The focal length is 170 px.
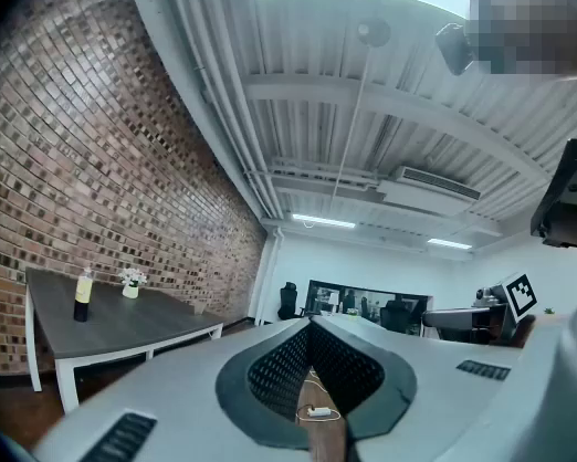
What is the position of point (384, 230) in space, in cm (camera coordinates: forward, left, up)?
(362.9, -230.6, 1.5)

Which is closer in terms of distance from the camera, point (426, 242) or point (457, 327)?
point (457, 327)

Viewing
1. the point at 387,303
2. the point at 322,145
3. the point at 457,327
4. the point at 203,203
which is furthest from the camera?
the point at 387,303

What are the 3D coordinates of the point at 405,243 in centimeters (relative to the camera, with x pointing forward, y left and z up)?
(342.6, -279.5, -31.1)

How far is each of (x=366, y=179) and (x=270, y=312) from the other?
3.528 m

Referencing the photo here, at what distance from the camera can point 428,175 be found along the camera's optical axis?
1.667 metres

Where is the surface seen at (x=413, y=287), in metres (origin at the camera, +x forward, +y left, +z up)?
(3.612, -3.344, -1.569)

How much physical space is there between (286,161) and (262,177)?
0.449m

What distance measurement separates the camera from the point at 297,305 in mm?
3840

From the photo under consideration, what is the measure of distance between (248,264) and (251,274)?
0.414 m

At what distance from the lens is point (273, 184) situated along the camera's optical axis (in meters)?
2.859

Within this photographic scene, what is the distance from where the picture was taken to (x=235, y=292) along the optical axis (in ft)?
10.573

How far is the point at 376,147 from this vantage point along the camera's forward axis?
73.74 inches

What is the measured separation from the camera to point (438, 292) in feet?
11.214

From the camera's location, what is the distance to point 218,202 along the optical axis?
7.359 feet

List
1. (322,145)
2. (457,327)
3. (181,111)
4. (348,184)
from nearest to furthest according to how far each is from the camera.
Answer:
(457,327)
(181,111)
(322,145)
(348,184)

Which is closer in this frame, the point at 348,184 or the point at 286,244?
the point at 348,184

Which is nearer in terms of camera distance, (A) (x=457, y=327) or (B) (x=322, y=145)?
(A) (x=457, y=327)

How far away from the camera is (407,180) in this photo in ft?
5.876

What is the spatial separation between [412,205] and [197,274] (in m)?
3.303

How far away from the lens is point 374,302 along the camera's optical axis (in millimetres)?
3737

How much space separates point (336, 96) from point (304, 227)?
2821mm

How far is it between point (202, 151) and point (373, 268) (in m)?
4.280
